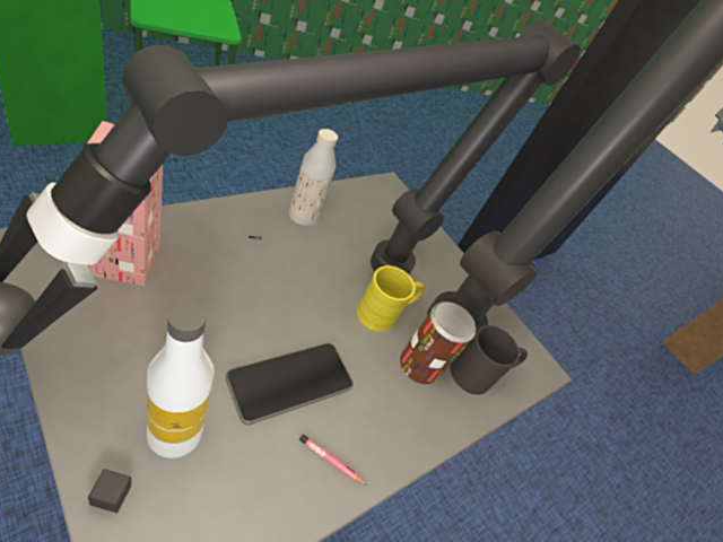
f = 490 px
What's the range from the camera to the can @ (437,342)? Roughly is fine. Around 642 mm.
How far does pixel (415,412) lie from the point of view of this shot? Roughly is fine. Around 680 mm.
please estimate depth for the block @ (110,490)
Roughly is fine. Around 479 mm.
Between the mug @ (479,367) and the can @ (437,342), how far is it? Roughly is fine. Around 94 mm.
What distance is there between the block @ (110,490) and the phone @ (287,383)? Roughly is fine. Around 230 mm.
